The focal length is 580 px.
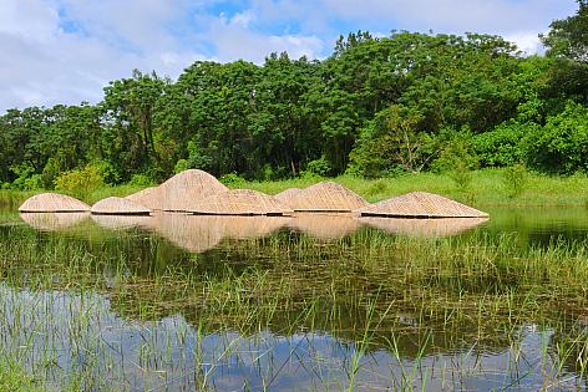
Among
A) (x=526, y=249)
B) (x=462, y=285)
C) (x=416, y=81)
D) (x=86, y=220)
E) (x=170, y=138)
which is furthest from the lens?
(x=170, y=138)

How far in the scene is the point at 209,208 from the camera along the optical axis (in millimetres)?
23329

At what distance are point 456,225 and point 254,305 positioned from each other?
428 inches

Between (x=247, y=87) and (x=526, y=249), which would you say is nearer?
(x=526, y=249)

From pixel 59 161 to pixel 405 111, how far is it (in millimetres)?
26450

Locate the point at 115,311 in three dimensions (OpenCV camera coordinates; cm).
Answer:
(-192, 125, 618)

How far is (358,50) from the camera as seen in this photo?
3556cm

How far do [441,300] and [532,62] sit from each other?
32.9m

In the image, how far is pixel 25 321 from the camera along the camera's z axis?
18.4 ft

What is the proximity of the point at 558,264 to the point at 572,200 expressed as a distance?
53.9 ft

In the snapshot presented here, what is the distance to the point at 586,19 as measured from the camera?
30.7 m

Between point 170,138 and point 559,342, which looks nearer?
point 559,342

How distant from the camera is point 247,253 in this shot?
10.8 metres

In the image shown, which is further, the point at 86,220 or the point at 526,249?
the point at 86,220

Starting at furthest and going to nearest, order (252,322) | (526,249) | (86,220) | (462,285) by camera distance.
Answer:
1. (86,220)
2. (526,249)
3. (462,285)
4. (252,322)

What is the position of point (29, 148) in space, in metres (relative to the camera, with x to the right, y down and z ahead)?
(-21.05, -3.77, 45.12)

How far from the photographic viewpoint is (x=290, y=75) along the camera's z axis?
36451 millimetres

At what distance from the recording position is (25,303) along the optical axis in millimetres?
6246

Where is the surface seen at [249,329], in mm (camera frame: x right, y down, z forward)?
(-418, 1254, 5486)

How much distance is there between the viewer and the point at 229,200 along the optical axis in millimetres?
22728

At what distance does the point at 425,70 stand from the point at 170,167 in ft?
63.3

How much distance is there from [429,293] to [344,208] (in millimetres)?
16028

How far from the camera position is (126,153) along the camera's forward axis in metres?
43.8
